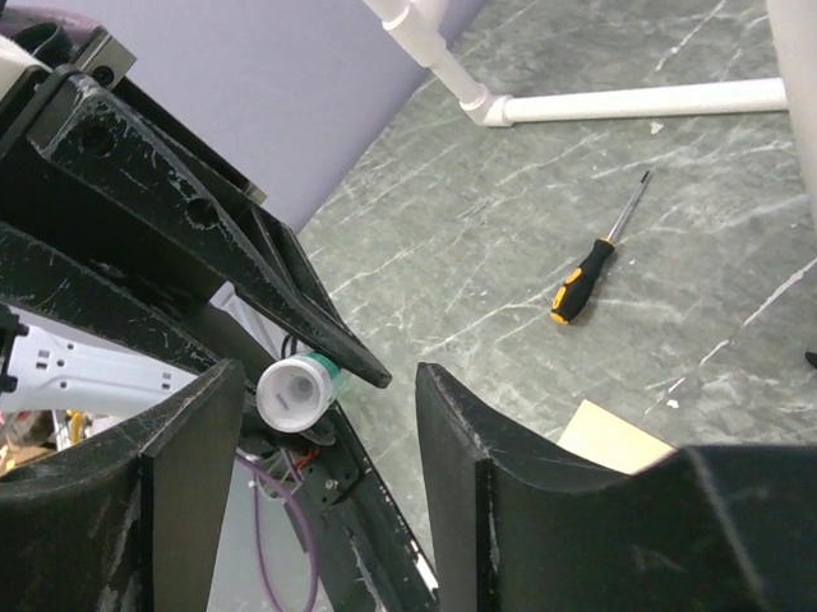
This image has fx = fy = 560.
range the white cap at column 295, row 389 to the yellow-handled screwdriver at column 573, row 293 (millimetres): 388
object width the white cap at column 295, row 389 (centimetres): 2.4
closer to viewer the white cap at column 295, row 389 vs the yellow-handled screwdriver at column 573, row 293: white cap
